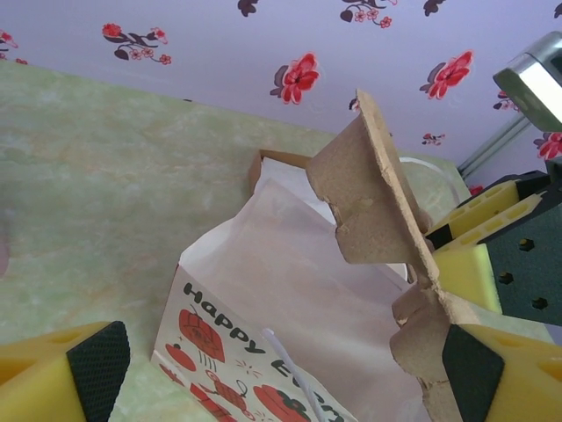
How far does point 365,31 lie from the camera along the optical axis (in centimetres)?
64.0

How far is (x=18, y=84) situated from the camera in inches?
22.44

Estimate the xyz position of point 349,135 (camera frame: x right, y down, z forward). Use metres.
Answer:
(0.033, -0.036, 0.166)

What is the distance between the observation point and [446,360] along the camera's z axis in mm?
93

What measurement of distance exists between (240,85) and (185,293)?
54.8 cm

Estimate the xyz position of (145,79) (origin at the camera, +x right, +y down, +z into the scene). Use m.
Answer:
(-0.260, -0.251, 0.657)

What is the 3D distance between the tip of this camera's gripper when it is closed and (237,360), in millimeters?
195

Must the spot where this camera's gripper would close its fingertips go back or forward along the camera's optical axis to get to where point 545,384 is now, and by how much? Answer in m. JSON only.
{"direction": "back", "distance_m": 0.035}

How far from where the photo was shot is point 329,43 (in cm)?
65.1

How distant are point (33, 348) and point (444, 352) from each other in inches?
3.94

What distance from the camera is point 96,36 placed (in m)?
0.582

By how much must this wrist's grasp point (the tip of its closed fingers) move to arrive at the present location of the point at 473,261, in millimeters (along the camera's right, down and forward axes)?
(89, -6, 66)

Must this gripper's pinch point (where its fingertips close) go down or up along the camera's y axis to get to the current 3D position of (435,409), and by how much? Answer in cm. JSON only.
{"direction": "down", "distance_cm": 7.9}

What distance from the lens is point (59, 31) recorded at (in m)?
0.568

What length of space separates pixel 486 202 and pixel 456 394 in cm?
14.4

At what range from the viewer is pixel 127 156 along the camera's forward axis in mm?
569

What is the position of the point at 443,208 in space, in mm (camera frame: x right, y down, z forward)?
(391, -5, 830)

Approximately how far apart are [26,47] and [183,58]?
259mm

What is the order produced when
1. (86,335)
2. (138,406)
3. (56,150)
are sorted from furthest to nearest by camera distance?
(56,150), (138,406), (86,335)

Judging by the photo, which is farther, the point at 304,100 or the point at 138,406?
the point at 304,100

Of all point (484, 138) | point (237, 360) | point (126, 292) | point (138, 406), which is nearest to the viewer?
point (237, 360)

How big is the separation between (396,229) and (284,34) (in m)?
0.567

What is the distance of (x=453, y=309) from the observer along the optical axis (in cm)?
16.9

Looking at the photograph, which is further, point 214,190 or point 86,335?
point 214,190

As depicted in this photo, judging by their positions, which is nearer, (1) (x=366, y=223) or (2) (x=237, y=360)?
(1) (x=366, y=223)

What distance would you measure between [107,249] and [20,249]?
0.322ft

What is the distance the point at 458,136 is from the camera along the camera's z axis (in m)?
0.908
